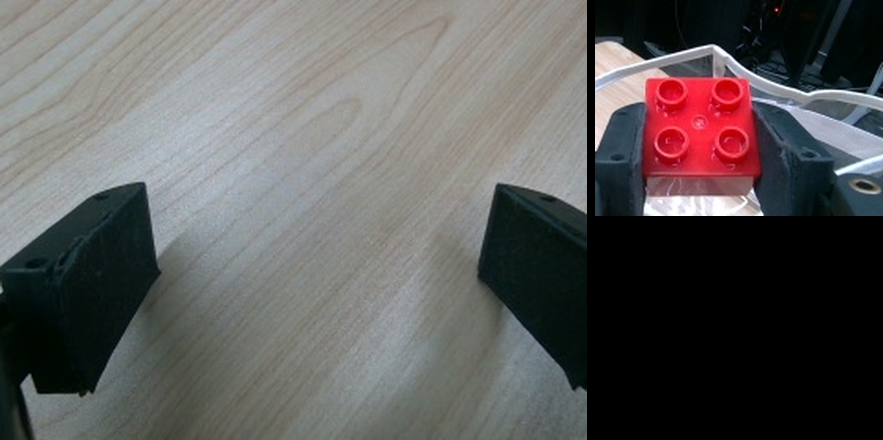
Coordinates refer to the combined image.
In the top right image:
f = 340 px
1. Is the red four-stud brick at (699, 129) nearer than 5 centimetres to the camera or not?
nope
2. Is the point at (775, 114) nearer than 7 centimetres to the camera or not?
nope
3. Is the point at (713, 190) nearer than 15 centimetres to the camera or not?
yep
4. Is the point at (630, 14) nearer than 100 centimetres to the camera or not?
nope
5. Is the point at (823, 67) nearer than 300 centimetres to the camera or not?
yep
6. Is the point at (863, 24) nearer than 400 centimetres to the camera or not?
yep
